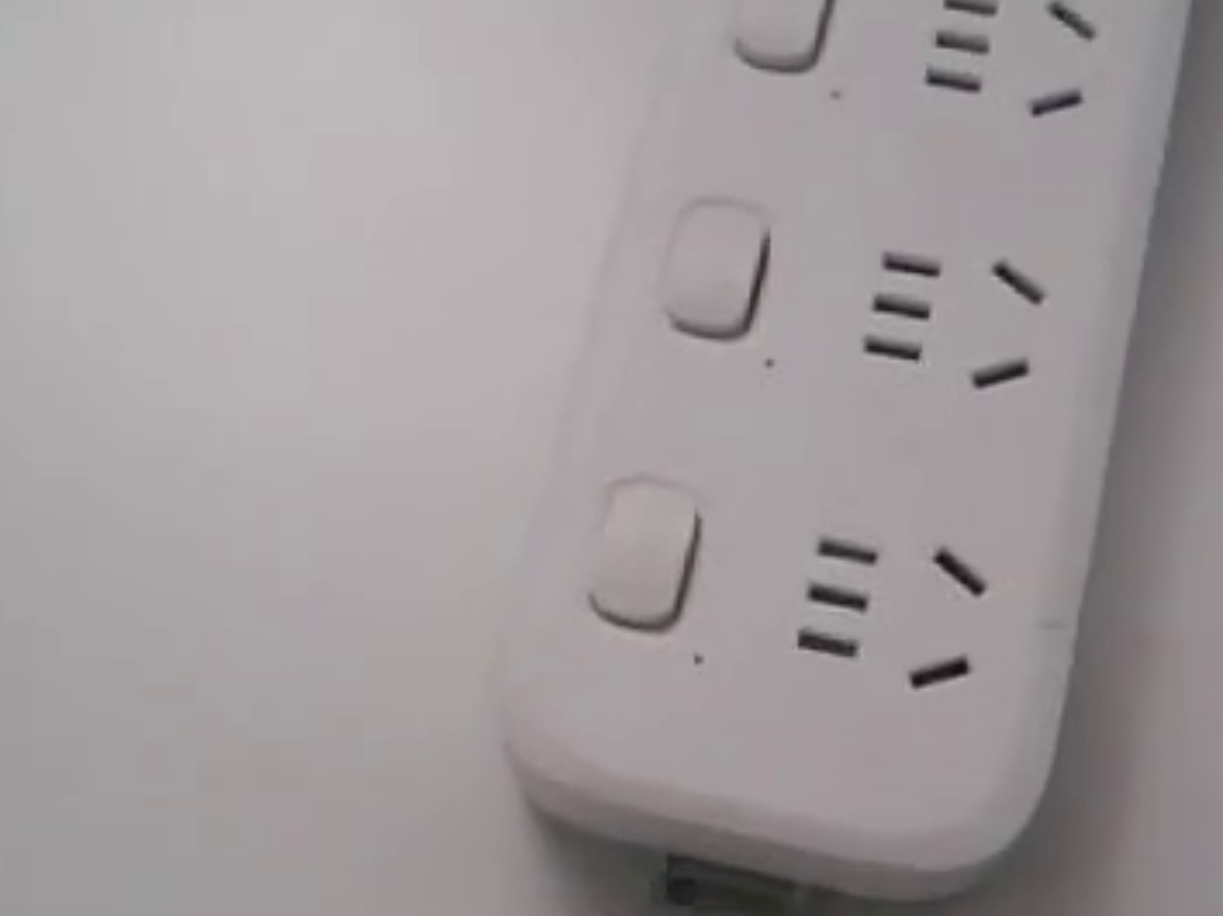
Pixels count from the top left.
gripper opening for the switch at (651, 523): 1.2 cm
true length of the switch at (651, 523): 1.8 cm
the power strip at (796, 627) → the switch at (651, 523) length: 2.2 cm
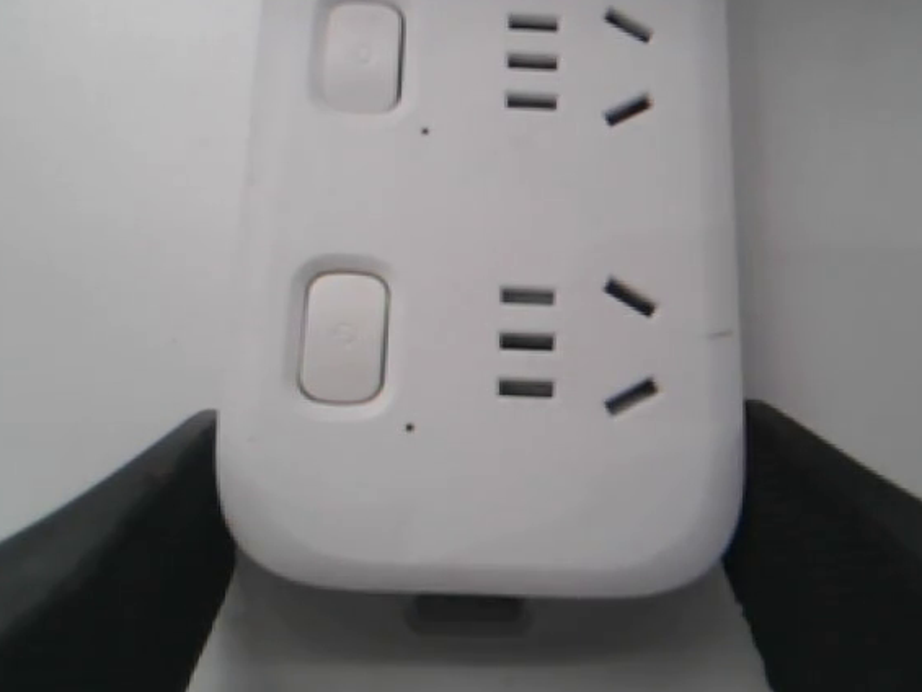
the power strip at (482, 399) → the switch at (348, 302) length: 2.1 cm
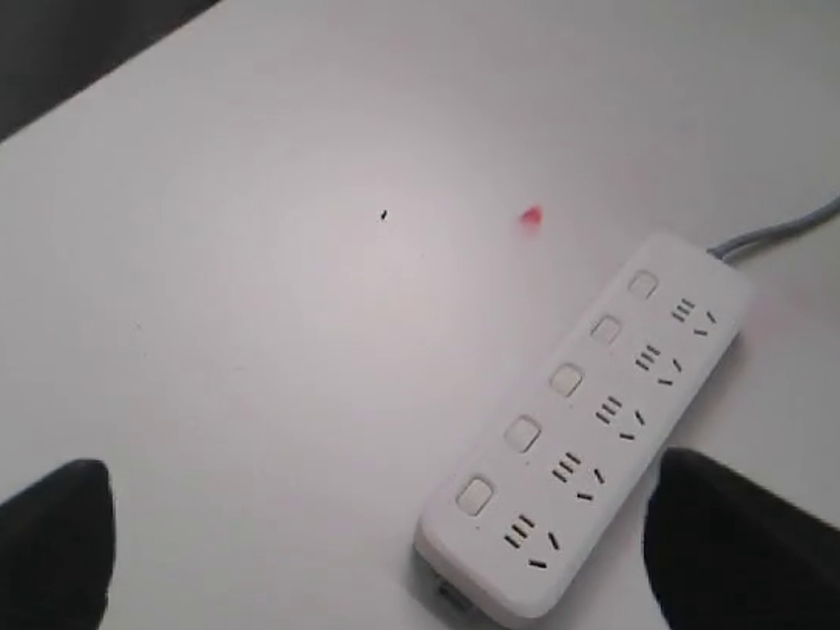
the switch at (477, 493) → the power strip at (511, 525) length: 2.1 cm
